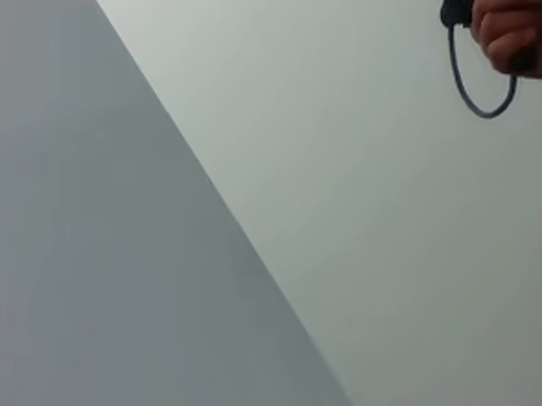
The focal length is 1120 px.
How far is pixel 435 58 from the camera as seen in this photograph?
210.9cm

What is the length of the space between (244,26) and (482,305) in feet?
2.265

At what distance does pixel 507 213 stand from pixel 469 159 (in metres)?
0.117

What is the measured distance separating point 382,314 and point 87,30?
1.132 metres

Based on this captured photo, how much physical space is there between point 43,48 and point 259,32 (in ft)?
3.926

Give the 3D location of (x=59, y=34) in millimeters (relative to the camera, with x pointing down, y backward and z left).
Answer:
(-156, -1021, 194)

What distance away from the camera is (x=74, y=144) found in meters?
0.994

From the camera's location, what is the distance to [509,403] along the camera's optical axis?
1.969 metres

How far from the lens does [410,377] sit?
201.2 centimetres

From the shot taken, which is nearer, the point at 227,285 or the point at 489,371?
the point at 227,285

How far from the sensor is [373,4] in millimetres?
2148

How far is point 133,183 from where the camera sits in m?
0.997

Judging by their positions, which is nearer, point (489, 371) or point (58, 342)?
point (58, 342)

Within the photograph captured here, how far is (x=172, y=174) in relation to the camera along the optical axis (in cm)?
100.9

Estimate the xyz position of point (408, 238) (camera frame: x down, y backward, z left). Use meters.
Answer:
(0.064, -2.053, -0.244)

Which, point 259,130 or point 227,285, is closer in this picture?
point 227,285

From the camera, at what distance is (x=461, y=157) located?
6.771 feet

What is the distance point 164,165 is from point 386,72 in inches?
46.01

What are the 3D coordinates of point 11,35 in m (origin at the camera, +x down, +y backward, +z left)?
(-0.153, -1.010, 0.236)

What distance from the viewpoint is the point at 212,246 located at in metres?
0.999

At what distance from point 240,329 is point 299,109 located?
1192mm
